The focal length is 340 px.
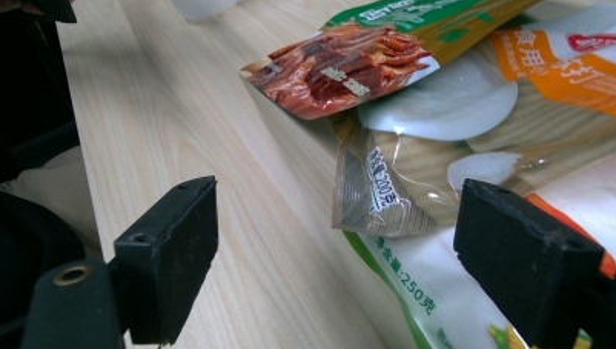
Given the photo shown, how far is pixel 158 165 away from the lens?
232 millimetres

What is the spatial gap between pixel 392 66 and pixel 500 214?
0.130 meters

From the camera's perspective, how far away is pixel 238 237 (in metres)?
0.187

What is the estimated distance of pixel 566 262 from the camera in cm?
6.2

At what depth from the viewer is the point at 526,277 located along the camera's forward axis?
0.071 metres

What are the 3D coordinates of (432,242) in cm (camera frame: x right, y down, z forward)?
(4.7, 2.6, 12.7)

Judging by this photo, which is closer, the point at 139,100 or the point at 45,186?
the point at 139,100

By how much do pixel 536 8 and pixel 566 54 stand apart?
3.95 inches

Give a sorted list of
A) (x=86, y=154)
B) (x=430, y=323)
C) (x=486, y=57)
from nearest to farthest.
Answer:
(x=430, y=323) → (x=486, y=57) → (x=86, y=154)

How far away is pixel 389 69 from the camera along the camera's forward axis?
18.6cm

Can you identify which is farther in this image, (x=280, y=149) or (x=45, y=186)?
(x=45, y=186)

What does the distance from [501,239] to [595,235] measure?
6.0cm

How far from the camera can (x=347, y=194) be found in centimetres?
15.3

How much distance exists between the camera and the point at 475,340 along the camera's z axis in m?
0.106

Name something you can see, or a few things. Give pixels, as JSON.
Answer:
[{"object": "clear packet", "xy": [457, 140]}]

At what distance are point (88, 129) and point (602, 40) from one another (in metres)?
0.363

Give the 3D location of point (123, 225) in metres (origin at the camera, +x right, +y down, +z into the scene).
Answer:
(-0.114, 0.031, 0.205)

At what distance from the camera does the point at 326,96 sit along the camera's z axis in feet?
0.609
